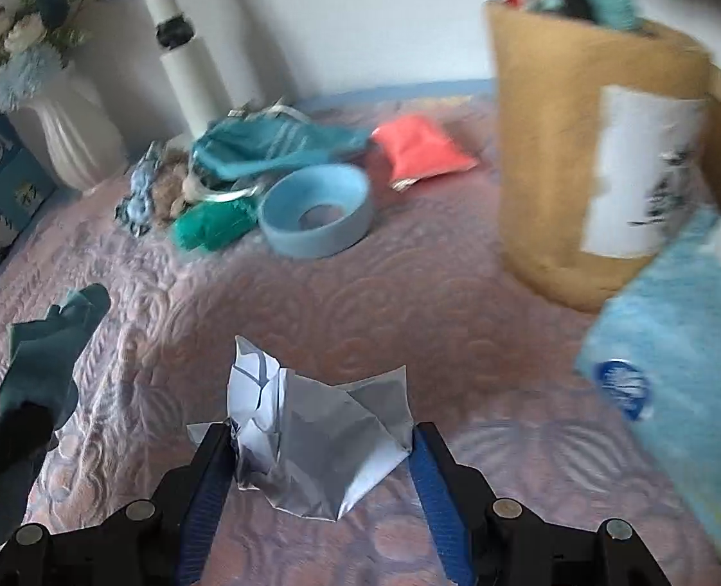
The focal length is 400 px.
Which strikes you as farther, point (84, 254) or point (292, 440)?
point (84, 254)

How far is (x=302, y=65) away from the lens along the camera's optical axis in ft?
1.241

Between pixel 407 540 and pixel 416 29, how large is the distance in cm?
41.3

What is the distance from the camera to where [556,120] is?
0.111 meters

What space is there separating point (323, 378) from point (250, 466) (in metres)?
0.076

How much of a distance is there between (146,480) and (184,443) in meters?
0.028

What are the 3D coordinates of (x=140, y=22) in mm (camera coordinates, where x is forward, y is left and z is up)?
(324, 236, 319)

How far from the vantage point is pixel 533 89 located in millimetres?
111

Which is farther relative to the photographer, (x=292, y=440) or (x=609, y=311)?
(x=609, y=311)

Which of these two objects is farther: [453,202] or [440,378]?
[453,202]

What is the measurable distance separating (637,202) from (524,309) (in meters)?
0.073

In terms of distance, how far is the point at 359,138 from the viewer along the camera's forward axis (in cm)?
28.0

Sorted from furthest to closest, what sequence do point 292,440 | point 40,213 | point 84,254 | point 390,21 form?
point 40,213, point 390,21, point 84,254, point 292,440

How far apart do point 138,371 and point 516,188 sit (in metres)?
0.213

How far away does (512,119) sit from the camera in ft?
0.439

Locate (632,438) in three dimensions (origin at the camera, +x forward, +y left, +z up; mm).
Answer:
(120, -108, -52)

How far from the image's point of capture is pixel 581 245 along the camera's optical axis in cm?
14.0

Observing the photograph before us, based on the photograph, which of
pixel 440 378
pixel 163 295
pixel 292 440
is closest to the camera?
pixel 292 440

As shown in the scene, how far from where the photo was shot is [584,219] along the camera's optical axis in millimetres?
131

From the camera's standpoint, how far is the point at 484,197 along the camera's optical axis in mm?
223

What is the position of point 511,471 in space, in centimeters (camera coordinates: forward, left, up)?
(12.7, -5.6, -6.3)

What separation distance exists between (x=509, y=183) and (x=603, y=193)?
0.158 feet

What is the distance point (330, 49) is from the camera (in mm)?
361
